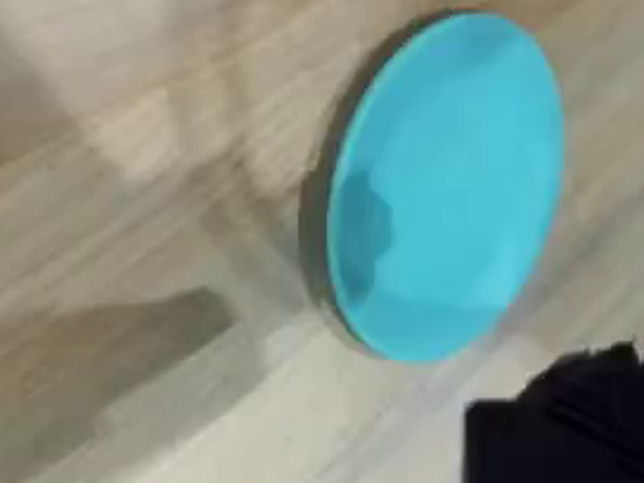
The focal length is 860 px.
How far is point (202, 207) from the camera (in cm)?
22.0
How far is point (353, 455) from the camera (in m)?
0.297
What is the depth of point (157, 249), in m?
0.214
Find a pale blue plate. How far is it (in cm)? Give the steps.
Position in the image: (446, 166)
Edge pixels: (399, 358), (491, 15)
Size in pixels = √((491 − 399)² + (358 − 15)²) = 355 px
Real size ≈ 11.3 cm
Distance = focal length × real size / size in pixels = 860 × 11.3 / 355 = 27.4 cm
